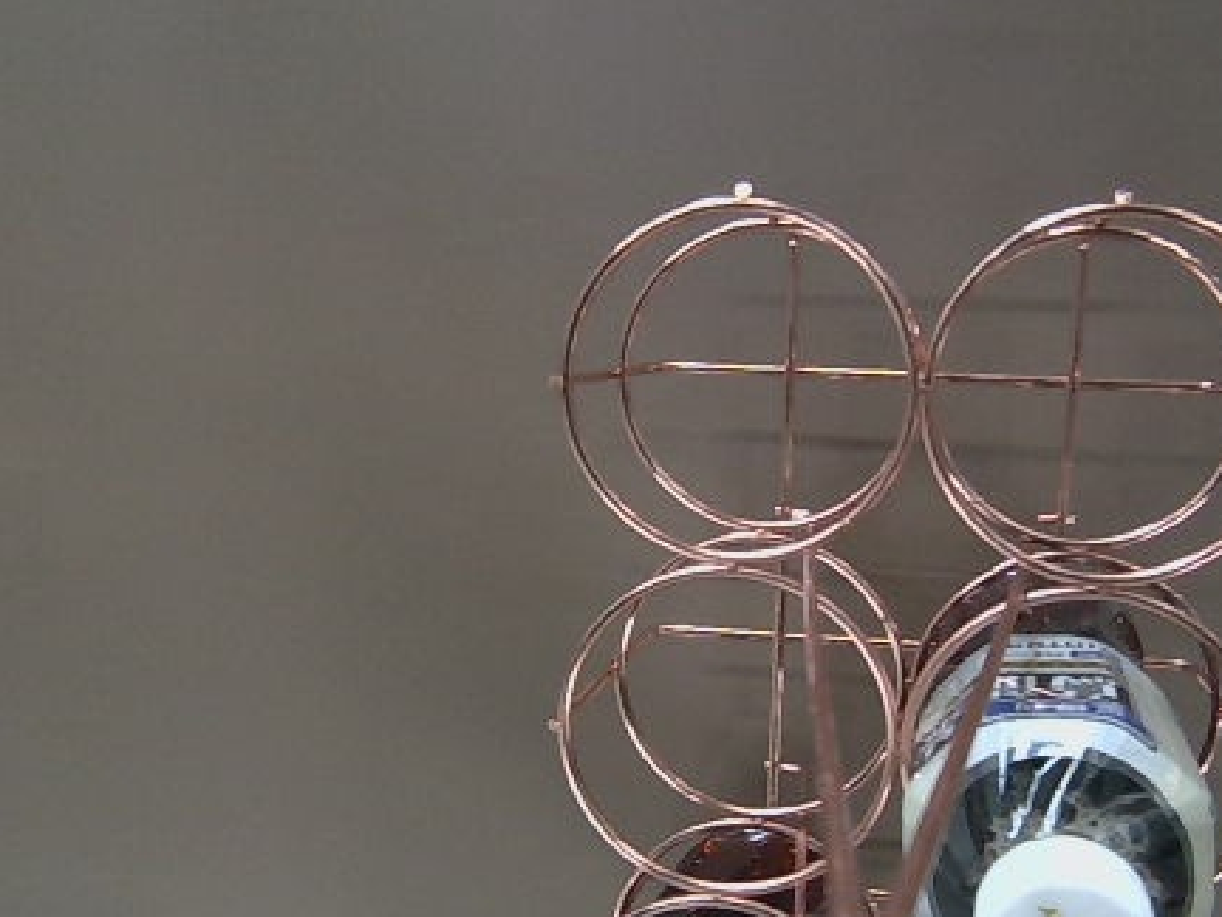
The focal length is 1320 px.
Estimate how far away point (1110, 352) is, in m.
0.44
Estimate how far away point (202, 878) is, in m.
0.51
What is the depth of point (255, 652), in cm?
49.4
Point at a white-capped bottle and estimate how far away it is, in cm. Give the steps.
Location: (1070, 884)
Edges: (960, 789), (1212, 856)
Apparent size = sqrt((1212 - 960)^2 + (856 - 789)^2) = 261 px
Actual size: about 4.9 cm
Distance from the camera = focal length * actual size / apparent size = 1320 * 4.9 / 261 = 24.8 cm
